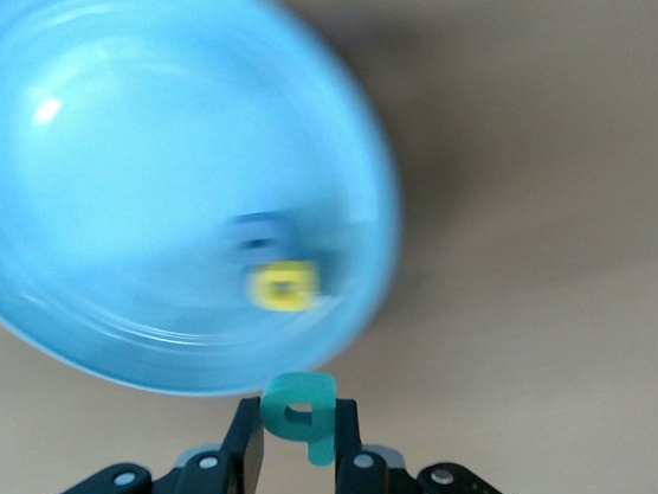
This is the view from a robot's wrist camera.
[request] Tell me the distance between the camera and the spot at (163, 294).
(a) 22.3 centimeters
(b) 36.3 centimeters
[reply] (a)
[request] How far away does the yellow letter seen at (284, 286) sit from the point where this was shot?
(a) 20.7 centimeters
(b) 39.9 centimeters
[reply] (a)
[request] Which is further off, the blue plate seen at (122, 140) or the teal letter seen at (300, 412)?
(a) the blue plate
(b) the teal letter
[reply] (a)
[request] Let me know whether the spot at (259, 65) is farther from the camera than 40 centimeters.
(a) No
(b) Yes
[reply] (a)
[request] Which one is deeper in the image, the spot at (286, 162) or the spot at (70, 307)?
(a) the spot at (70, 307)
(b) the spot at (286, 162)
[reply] (a)
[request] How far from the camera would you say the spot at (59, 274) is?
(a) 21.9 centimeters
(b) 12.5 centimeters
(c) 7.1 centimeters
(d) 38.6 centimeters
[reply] (a)
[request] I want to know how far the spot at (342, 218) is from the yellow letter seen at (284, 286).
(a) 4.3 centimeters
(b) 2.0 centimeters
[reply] (a)
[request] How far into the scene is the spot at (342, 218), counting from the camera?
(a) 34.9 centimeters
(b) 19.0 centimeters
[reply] (b)
